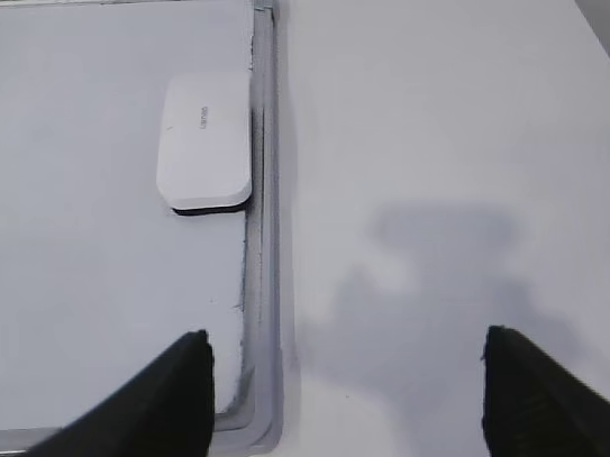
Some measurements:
For the log: distance between the blackboard at column 264, row 225 and the eraser at column 207, row 142, in millimeters?
Answer: 69 mm.
How much is the width of the eraser, in millimeters?
Answer: 62 mm.
From the camera, how far is the blackboard, in millimeters?
Answer: 373 mm.
If I'm looking through this camera, how far away is the eraser, in millimeters?
Answer: 377 mm.
